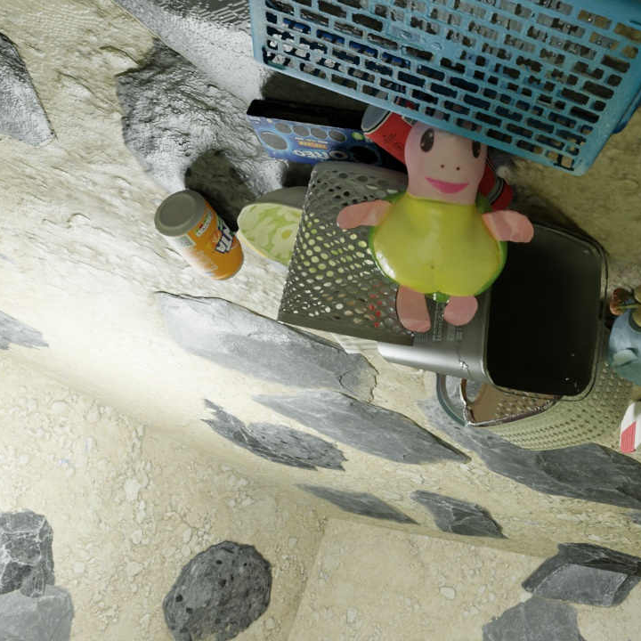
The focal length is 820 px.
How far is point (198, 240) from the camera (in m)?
1.155
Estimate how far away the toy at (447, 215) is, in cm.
81.1
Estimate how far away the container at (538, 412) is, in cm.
115.0
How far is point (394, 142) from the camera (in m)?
0.817
